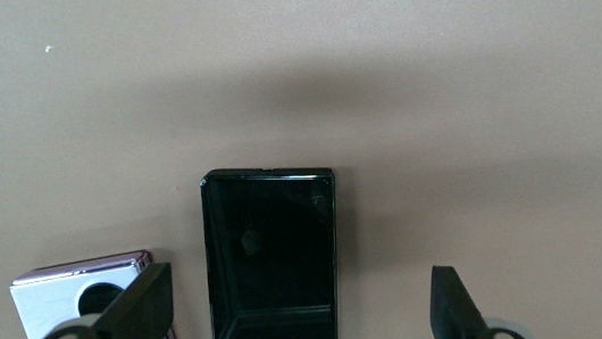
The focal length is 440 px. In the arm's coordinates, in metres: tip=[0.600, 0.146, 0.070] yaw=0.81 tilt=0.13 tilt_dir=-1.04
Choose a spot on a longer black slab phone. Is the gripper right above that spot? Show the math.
Longer black slab phone: at (267, 217)
Spot straight below the gripper: (315, 200)
Gap right in the picture ≈ -0.026 m
Gap up in the picture ≈ -0.009 m
Picture right, in the arm's axes = (cos(yaw), sin(yaw)) = (cos(0.81), sin(0.81)) = (0.689, 0.724)
Picture up, in the arm's axes = (-sin(yaw), cos(yaw)) = (-0.724, 0.689)
Move = gap right × picture right + gap up × picture up = -0.026 × (0.689, 0.724) + (-0.009) × (-0.724, 0.689) = (-0.011, -0.025) m
New position = tip + move = (0.600, 0.146) + (-0.011, -0.025) = (0.589, 0.121) m
Distance to move = √((-0.011)² + (-0.025)²) = 0.027 m
Lined up (within 0.02 m)? 0.027 ≥ 0.02, so no
